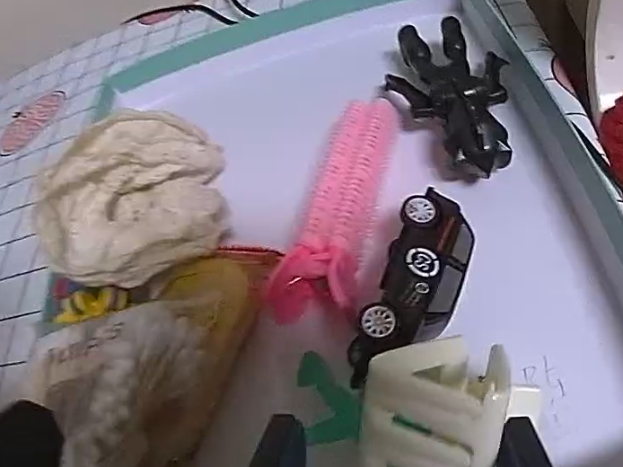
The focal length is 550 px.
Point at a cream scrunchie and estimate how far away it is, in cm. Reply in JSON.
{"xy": [123, 207], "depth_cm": 20.2}
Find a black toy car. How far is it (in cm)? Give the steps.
Pixel: (427, 260)
Endpoints: (381, 282), (453, 310)
Apparent span = √((453 − 381)² + (310 − 282)²) = 77 px
Physical span ≈ 2.5 cm
Depth = focal length × physical span / apparent span = 550 × 2.5 / 77 = 17.9 cm
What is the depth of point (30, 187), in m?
0.30
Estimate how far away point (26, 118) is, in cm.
36.1
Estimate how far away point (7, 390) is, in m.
0.22
